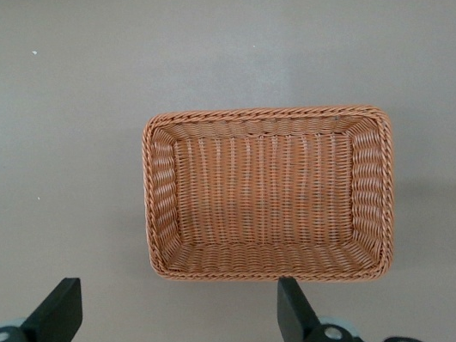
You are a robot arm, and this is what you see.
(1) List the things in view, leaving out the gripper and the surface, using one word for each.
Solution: Basket
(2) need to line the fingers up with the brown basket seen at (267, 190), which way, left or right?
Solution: Right.
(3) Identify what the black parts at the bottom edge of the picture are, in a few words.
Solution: The gripper's fingers
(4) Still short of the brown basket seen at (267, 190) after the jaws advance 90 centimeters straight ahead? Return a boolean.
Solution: False
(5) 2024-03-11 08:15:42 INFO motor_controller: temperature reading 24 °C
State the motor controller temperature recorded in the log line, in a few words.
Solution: 24 °C
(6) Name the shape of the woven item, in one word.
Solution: Rectangle
